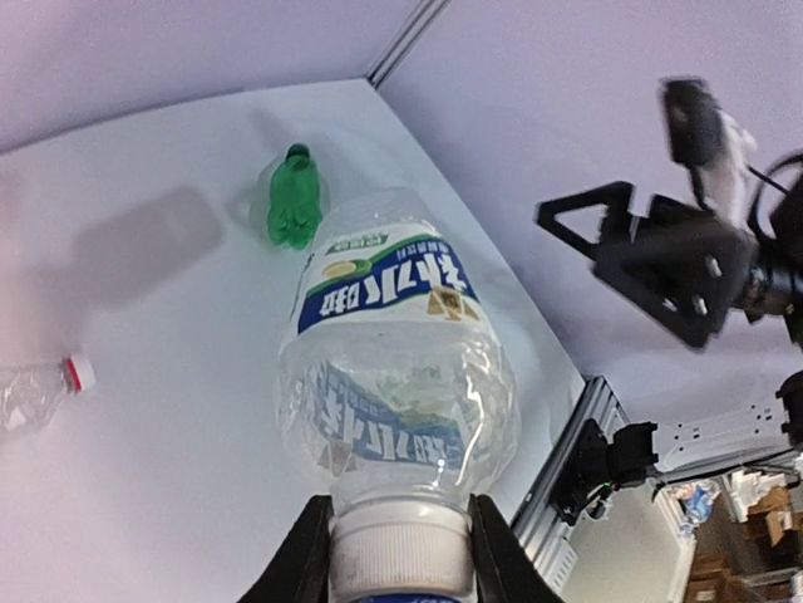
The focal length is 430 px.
**Is the blue-white label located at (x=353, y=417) at a larger or smaller distance from the camera than the green bottle located at (x=294, y=214)? Choose farther or closer.
A) closer
B) farther**
A

**Looking at the labelled bottle located at (x=397, y=415), would the green bottle located at (x=294, y=214) have to come closer to the camera or go farther from it to end up there?
A) closer
B) farther**
A

**is the green bottle located at (x=294, y=214) narrow enough for a gripper opening of 3.8 centimeters?
A) Yes
B) No**
B

